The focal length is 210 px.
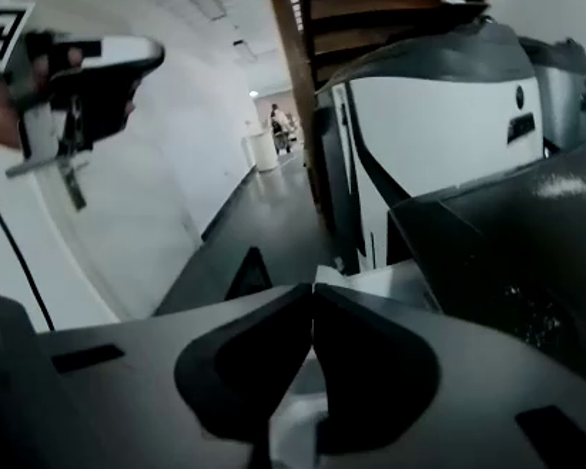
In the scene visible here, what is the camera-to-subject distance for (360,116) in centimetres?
43.9

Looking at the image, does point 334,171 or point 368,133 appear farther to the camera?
point 334,171

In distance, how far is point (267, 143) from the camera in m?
3.573

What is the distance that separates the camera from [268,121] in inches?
149.91

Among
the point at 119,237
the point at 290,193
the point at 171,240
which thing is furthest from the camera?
the point at 290,193

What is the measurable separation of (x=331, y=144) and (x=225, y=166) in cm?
223.1

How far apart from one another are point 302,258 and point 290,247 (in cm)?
18.9

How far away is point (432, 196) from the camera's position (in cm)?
20.1

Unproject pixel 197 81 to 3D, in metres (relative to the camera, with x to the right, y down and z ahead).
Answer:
(-1.191, -1.728, 2.054)

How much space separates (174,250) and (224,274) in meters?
0.472

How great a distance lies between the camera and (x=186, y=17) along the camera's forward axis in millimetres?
1707

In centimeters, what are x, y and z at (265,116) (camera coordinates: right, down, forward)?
(-58.2, -230.1, 383.1)

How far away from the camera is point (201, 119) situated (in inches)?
84.37

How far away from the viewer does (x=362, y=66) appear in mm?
374

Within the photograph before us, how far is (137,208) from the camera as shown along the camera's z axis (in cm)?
132.8

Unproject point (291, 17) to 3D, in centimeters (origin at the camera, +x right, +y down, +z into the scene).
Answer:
(-4.6, -132.8, 92.5)

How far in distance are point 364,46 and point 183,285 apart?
6.809 ft

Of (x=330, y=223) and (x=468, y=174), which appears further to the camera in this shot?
(x=330, y=223)

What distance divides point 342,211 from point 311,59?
1064 millimetres

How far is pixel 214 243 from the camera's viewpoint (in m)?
1.951

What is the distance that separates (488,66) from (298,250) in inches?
56.29

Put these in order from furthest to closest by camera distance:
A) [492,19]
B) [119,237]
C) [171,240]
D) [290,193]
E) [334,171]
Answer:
[290,193], [171,240], [119,237], [334,171], [492,19]

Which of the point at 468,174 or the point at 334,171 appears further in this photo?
the point at 334,171
